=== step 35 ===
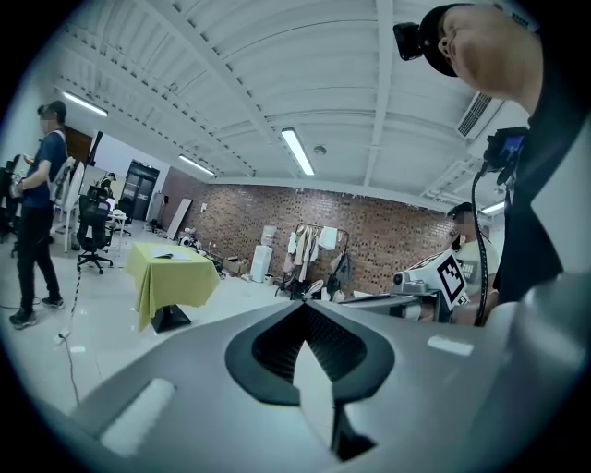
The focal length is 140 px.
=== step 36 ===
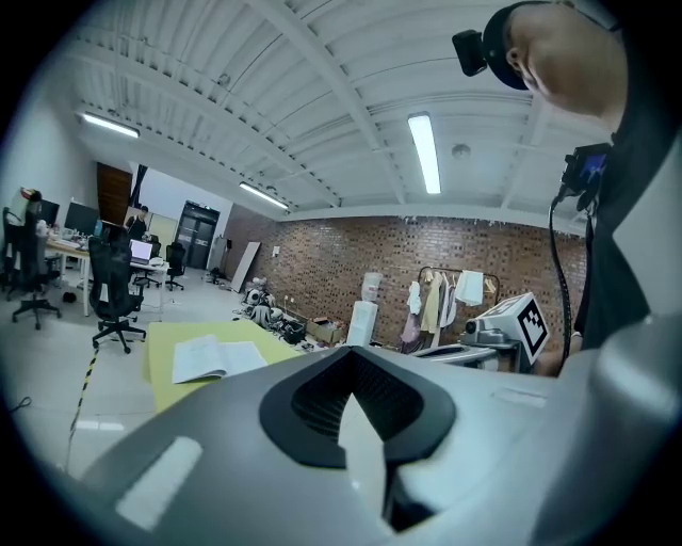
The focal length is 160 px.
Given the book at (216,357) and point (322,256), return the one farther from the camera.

point (322,256)

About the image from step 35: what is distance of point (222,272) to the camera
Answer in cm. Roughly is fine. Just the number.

277

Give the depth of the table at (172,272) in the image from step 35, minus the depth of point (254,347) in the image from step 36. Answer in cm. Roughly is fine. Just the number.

20

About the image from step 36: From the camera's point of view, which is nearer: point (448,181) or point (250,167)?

point (448,181)

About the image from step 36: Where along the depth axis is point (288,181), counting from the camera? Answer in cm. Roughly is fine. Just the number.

309

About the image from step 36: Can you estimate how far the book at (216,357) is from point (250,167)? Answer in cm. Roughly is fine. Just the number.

356

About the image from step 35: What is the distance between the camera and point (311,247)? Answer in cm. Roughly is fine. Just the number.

256

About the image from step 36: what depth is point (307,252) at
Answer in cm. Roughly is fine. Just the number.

374

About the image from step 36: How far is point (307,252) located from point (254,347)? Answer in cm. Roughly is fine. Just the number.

323

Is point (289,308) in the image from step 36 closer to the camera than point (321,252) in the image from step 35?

No.

